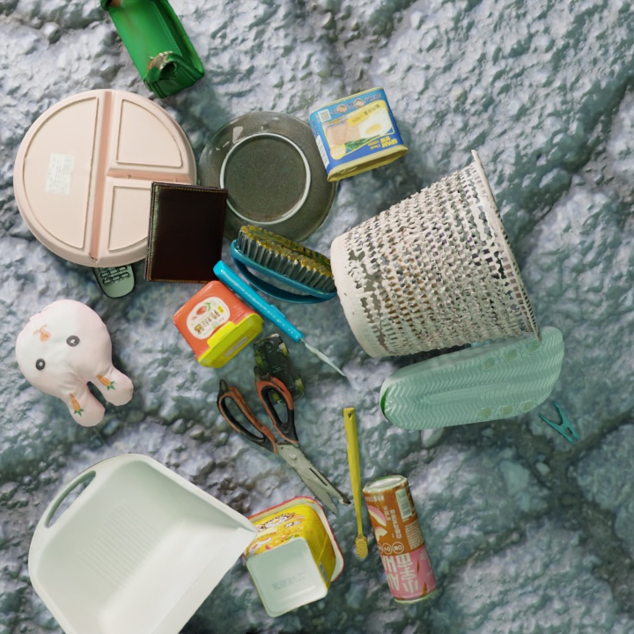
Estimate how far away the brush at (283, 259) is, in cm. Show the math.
Opposite edges: (230, 245), (336, 292)
Actual size across the line of sight ≈ 14.4 cm
Apparent size = √((336 - 230)² + (292 - 245)²) = 116 px
Focal length ≈ 810 px
Distance from the camera = focal length × actual size / apparent size = 810 × 14.4 / 116 = 100.6 cm
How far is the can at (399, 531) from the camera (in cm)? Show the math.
Opposite edges: (382, 477), (418, 602)
Actual size across the line of sight ≈ 16.0 cm
Apparent size = √((418 - 382)² + (602 - 477)²) = 130 px
Distance from the camera = focal length × actual size / apparent size = 810 × 16.0 / 130 = 99.7 cm
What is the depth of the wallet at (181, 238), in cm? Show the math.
Opposite edges: (184, 184), (184, 282)
Actual size across the line of sight ≈ 12.1 cm
Apparent size = 282 - 184 = 98 px
Distance from the camera = focal length × actual size / apparent size = 810 × 12.1 / 98 = 100.0 cm
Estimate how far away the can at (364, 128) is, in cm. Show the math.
Opposite edges: (318, 148), (395, 121)
Actual size across the line of sight ≈ 10.0 cm
Apparent size = √((395 - 318)² + (148 - 121)²) = 82 px
Distance from the camera = focal length × actual size / apparent size = 810 × 10.0 / 82 = 98.8 cm
